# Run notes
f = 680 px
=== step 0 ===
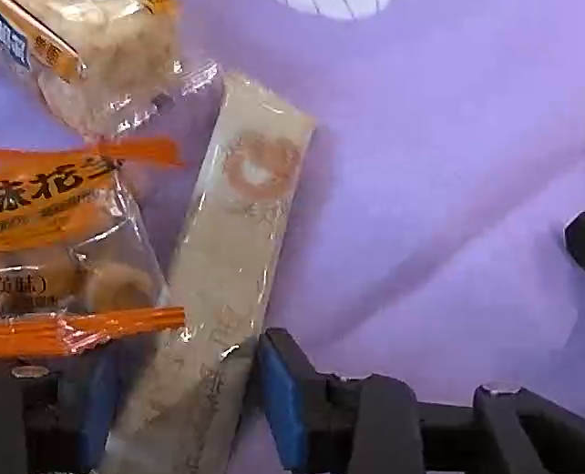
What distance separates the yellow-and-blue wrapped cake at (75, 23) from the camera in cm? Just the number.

18.3

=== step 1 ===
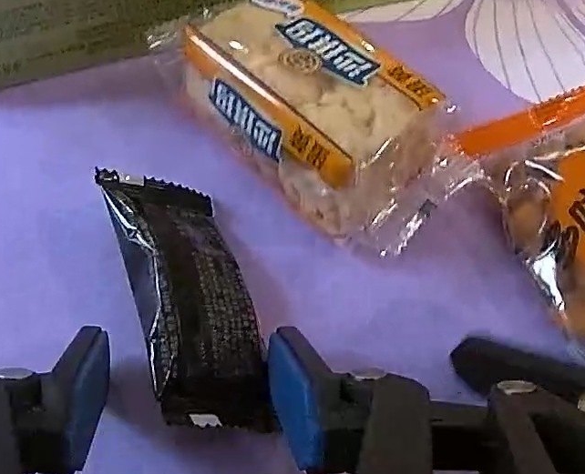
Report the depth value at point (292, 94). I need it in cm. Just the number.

17.7

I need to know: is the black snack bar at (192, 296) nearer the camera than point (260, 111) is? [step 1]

yes

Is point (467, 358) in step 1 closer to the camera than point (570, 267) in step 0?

yes

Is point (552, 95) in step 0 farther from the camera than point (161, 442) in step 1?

yes

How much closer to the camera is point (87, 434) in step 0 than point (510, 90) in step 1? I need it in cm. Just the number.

14.9

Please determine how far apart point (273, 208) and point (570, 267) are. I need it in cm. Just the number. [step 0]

9.5

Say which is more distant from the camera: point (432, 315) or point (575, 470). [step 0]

point (432, 315)

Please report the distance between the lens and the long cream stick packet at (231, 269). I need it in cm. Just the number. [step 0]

17.3

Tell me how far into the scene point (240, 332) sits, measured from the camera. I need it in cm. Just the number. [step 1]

15.1

